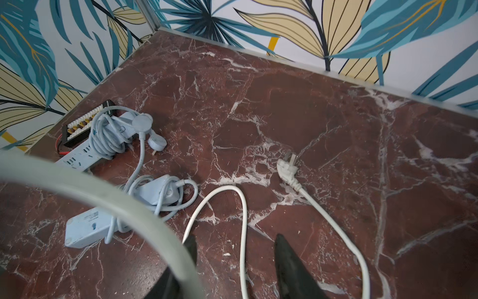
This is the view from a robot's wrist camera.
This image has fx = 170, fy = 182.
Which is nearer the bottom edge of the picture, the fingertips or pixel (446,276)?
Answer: Pixel (446,276)
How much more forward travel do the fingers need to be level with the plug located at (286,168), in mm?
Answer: 169mm
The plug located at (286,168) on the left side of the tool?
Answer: No
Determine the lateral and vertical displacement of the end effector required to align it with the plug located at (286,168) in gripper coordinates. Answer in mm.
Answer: 82mm right, 64mm down
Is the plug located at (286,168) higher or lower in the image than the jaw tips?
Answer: Higher
